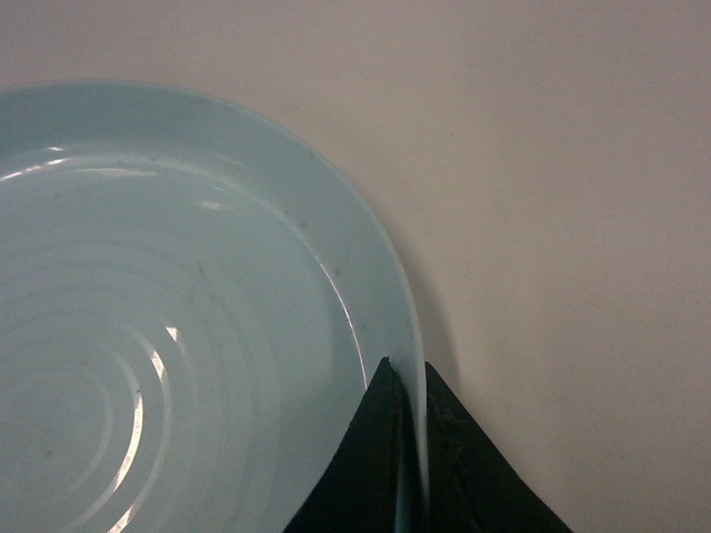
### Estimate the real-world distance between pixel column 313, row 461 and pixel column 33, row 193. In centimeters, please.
10.5 cm

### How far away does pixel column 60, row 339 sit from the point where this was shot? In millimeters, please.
107 mm

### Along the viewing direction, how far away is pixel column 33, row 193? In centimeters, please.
12.3 cm

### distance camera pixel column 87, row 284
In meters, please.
0.112 m

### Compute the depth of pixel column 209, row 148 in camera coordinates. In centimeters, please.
12.5 cm

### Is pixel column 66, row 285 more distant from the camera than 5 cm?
yes

